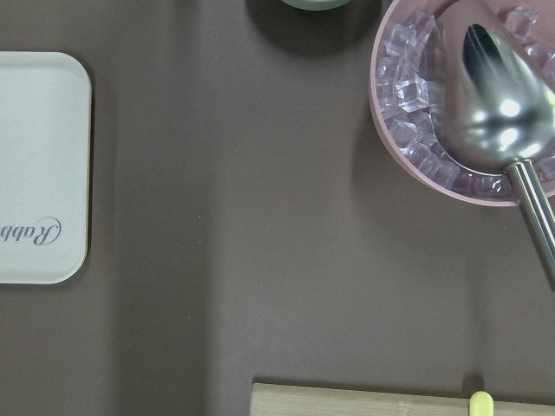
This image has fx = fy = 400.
metal scoop (x, y): (459,95)
the spot at pixel (194,22) camera depth (cm): 40.2
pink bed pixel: No pink bed visible
the spot at pixel (336,241) distance to camera (cm): 39.9
